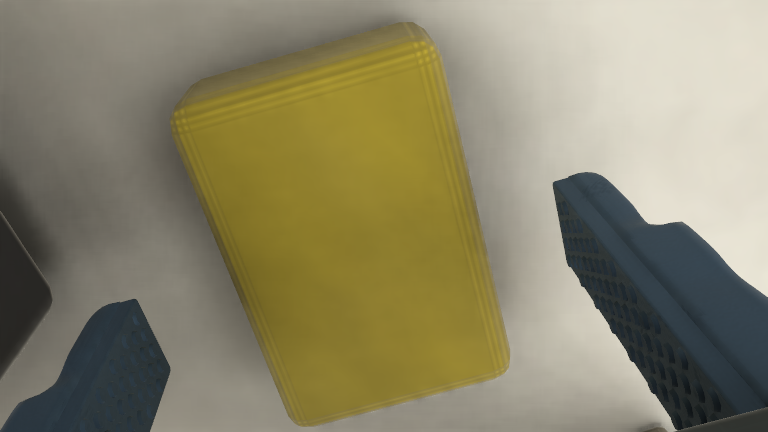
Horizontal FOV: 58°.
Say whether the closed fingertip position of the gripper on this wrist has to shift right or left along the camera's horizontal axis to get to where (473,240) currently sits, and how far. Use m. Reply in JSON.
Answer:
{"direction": "right", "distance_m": 0.027}

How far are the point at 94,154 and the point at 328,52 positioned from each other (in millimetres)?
68

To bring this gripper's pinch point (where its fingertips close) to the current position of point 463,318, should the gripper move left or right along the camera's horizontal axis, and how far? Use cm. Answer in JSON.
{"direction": "right", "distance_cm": 2.6}

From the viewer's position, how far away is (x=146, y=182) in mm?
179

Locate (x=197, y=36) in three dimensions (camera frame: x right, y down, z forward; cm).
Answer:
(-4.4, -4.3, 16.6)

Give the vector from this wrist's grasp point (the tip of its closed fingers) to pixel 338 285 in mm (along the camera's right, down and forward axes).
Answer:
(-4, 2, 9)

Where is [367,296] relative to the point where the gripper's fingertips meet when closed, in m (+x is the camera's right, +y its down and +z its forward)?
(0.003, 0.005, 0.011)

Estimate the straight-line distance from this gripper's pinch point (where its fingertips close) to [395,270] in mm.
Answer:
13

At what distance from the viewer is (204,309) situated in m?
0.196

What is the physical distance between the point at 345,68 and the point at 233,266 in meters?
0.051

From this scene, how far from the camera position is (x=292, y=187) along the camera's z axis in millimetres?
151

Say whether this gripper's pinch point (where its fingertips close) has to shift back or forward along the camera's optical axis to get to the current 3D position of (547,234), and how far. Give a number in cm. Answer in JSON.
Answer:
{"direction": "forward", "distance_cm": 4.2}

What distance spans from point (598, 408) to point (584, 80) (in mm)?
106

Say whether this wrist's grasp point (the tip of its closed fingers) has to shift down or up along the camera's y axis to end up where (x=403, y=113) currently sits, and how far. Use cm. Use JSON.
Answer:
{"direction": "up", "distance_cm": 3.5}

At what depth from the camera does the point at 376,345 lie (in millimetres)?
169

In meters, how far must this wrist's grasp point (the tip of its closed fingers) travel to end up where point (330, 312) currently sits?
0.016

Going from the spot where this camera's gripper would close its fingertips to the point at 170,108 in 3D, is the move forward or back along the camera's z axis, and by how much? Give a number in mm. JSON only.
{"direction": "forward", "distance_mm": 20}

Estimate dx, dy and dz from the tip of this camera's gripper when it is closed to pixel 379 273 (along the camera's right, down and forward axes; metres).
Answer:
(0.005, 0.000, 0.009)

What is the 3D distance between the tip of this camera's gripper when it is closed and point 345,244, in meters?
0.009

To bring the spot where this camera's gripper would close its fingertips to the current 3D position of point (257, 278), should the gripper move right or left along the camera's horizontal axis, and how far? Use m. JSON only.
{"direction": "left", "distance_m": 0.022}
